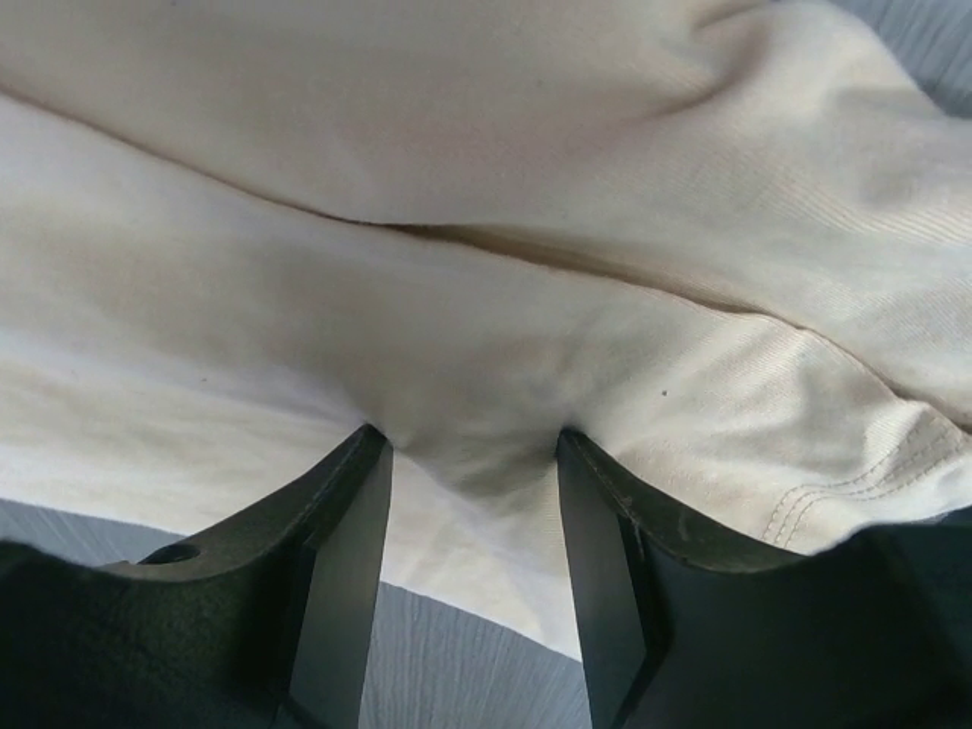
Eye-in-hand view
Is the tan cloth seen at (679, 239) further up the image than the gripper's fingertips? Yes.
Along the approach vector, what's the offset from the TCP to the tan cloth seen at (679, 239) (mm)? About 6 millimetres.
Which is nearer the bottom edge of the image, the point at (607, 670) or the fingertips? The point at (607, 670) is nearer the bottom of the image than the fingertips.
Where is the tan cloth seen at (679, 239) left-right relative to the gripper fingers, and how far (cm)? Looks like 3.9 centimetres right.
